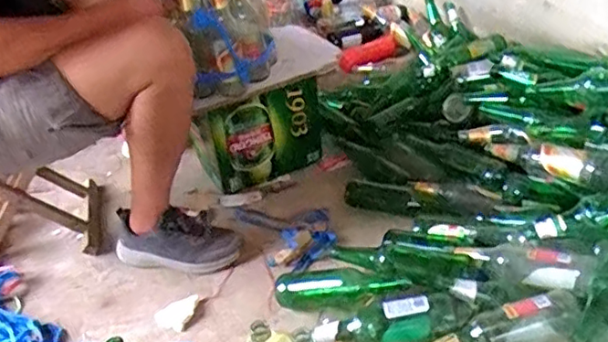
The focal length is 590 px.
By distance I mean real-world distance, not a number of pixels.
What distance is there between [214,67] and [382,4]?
0.948m

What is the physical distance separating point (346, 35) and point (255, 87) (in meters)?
0.684

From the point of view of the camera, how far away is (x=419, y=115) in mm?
1507

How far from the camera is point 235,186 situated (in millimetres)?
1452

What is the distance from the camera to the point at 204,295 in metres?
1.175

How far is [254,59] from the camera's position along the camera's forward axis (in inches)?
49.85

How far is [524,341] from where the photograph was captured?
35.96 inches

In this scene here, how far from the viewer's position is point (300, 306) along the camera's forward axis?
1.115 metres

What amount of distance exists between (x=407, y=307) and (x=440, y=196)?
1.330ft

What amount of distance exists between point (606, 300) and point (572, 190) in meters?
0.277

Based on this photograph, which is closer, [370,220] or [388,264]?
[388,264]

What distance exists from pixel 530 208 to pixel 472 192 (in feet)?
0.522

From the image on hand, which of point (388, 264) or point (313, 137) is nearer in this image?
point (388, 264)

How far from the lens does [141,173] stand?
114.6 centimetres

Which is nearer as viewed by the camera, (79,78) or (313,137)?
(79,78)

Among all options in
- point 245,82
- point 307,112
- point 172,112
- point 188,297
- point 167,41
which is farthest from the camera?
point 307,112

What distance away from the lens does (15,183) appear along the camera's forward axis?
1.246 m

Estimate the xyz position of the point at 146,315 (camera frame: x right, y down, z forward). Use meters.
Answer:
(-0.305, 0.278, 1.141)

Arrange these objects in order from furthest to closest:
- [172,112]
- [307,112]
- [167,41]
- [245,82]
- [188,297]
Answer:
1. [307,112]
2. [245,82]
3. [188,297]
4. [172,112]
5. [167,41]

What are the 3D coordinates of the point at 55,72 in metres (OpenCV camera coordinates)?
(-0.407, -0.161, 0.965)

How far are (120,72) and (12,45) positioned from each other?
167 mm

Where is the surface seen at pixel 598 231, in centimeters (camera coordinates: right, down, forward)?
(48.4, 10.0, 96.9)

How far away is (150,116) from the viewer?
3.455ft
